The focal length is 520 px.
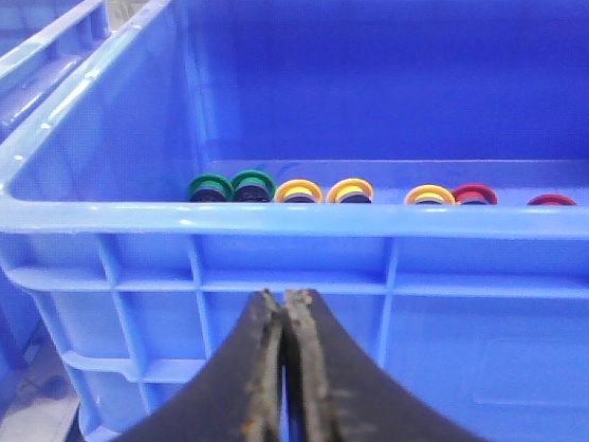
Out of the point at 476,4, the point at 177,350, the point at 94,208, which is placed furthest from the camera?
the point at 476,4

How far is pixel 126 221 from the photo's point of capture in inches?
6.18

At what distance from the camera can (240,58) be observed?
0.43 metres

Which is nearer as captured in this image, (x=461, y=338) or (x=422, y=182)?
(x=461, y=338)

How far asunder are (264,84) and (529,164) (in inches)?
10.01

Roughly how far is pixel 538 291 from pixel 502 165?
0.34 metres

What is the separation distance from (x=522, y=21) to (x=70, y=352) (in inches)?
15.63

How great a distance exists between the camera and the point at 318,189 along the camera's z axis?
404 mm

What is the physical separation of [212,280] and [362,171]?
32.8 centimetres

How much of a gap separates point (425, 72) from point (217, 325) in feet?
1.08

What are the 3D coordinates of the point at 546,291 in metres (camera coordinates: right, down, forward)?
(0.080, 0.022, 0.171)

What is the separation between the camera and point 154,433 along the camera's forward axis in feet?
0.21

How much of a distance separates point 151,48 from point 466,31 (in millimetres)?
246

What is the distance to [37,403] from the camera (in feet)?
0.91

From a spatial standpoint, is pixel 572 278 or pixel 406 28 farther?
pixel 406 28

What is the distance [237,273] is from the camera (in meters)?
0.17

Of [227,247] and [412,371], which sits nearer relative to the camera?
[227,247]

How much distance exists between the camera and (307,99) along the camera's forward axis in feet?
1.50

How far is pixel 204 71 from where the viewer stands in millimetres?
441

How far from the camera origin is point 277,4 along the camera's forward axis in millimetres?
408

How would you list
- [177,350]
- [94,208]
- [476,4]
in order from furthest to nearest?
[476,4] → [177,350] → [94,208]

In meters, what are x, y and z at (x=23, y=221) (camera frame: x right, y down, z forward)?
(-0.082, 0.000, 0.158)

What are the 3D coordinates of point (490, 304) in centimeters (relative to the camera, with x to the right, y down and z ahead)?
(6.6, 2.8, 17.9)
